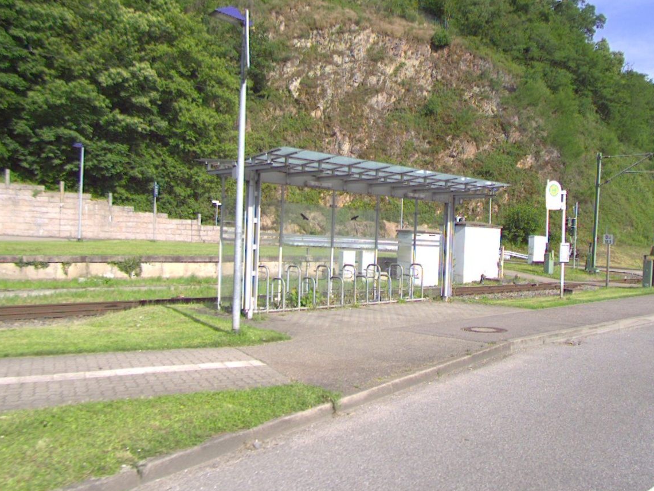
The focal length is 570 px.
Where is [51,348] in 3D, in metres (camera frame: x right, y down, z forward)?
(-3.42, 1.23, 7.10)

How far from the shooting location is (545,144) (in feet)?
195

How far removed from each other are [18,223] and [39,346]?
32711 millimetres

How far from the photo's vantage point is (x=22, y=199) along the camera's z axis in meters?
36.0

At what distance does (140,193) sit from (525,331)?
122 feet

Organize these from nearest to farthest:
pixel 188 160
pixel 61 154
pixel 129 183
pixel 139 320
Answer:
1. pixel 139 320
2. pixel 61 154
3. pixel 129 183
4. pixel 188 160

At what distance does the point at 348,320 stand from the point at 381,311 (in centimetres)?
157

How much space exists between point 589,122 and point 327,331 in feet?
239

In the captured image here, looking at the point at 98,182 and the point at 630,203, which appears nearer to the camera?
the point at 98,182

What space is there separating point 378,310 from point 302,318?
214 centimetres

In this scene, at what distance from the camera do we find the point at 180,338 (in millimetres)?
8017

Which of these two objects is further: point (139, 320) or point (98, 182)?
point (98, 182)

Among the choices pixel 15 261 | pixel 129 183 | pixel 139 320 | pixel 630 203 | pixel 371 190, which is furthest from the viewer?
pixel 630 203

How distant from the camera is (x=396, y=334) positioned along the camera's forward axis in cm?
896

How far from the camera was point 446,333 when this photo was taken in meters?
9.19

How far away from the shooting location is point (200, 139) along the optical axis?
44.0 m

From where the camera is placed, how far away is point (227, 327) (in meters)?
8.96

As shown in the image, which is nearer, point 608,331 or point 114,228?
point 608,331

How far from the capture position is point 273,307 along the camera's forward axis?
11.9 meters

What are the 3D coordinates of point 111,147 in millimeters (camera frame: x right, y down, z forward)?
(-14525, -6348, 38508)

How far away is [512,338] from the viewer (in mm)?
8653

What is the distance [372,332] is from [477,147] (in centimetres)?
5360

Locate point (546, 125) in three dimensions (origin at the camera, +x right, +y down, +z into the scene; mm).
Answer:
(24292, -12791, 62816)
